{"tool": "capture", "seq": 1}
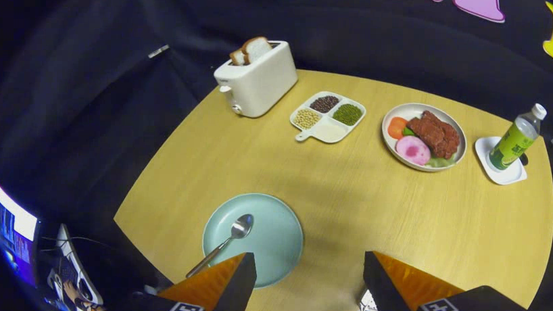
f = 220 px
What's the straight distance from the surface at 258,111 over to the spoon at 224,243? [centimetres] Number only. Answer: 38.8
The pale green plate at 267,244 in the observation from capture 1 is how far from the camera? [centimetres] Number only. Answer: 37.3
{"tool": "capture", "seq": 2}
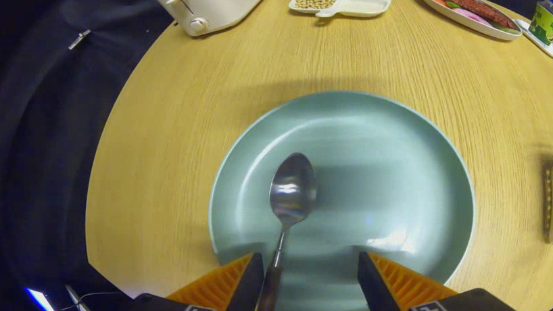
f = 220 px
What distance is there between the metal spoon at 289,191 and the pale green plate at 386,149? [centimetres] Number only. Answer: 8.6
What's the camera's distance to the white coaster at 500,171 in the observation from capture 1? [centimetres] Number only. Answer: 29.5
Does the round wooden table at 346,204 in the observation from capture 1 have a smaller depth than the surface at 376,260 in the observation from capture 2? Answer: No.
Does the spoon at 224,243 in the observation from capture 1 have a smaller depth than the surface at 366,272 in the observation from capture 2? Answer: No.
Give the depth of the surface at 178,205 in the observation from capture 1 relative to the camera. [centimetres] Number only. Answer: 49.2
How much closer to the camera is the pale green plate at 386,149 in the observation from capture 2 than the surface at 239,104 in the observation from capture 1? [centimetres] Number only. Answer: 40.8
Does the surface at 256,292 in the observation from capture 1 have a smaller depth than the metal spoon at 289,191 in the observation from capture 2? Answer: No.
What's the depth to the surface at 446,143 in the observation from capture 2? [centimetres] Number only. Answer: 13.0
